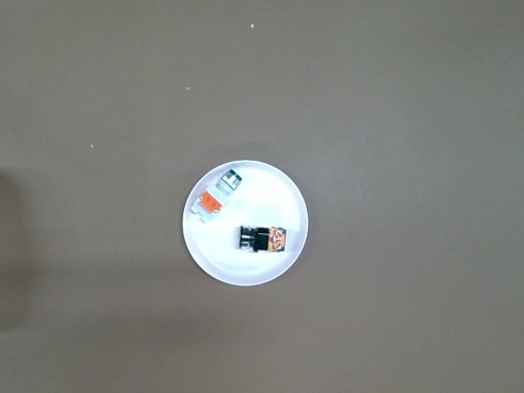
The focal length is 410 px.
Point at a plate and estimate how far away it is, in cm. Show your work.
Position in the image: (268, 200)
Edge pixels: (201, 178), (289, 267)
Size in the image = sqrt((289 - 201)**2 + (267 - 178)**2) = 125 px
Real size ~ 18.5 cm
Distance from the camera = focal length * real size / size in the image = 410 * 18.5 / 125 = 60.7 cm
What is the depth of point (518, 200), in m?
0.61
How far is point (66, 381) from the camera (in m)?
0.66
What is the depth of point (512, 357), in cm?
63.5
